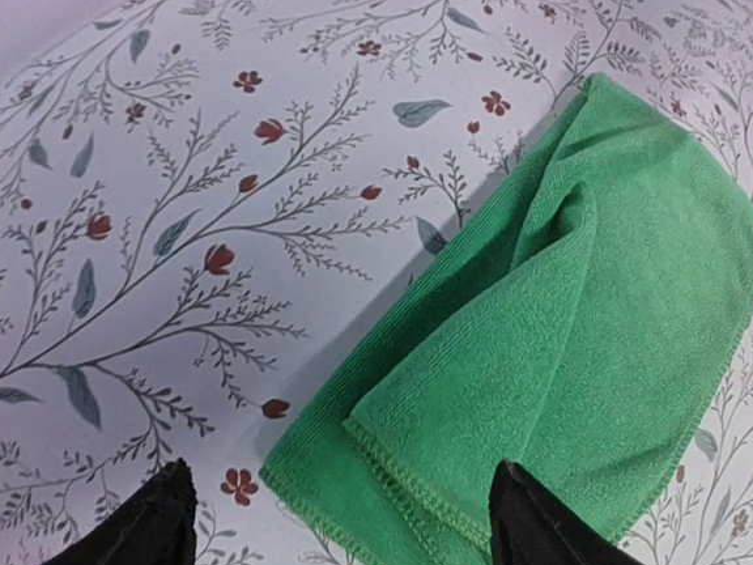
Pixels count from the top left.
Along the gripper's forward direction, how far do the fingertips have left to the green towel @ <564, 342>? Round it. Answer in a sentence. I'd say 7 centimetres.
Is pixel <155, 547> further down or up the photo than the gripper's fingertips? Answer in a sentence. In the photo, pixel <155, 547> appears further down.
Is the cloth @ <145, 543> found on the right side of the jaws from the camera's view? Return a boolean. false
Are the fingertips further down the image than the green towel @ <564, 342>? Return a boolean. True.
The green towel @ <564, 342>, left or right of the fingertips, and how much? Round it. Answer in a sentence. It's 9 centimetres to the right.
